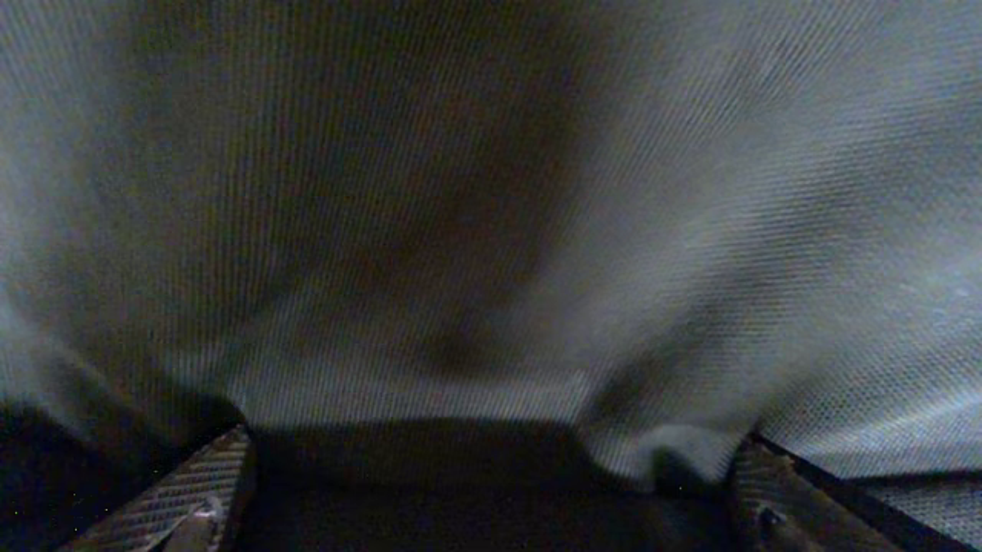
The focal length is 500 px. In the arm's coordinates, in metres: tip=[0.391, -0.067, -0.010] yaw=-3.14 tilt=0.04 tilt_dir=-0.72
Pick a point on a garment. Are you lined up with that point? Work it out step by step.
Garment: pixel (454, 235)
Spot straight below the gripper: (487, 453)
Gap right in the image ~ -0.005 m
Gap up in the image ~ 0.045 m
Image right, in the arm's axes = (cos(yaw), sin(yaw)) = (cos(-3.14), sin(-3.14)) = (-1.000, -0.002)
Image up, in the arm's axes = (-sin(yaw), cos(yaw)) = (0.002, -1.000)
Move = gap right * image right + gap up * image up = -0.005 * (-1.000, -0.002) + 0.045 * (0.002, -1.000) = (0.005, -0.045) m
New position = tip + move = (0.391, -0.067) + (0.005, -0.045) = (0.396, -0.112) m
Distance to move = sqrt(0.005**2 + (-0.045)**2) = 0.045 m
Lined up (within 0.02 m)? 0.045 >= 0.02, so no
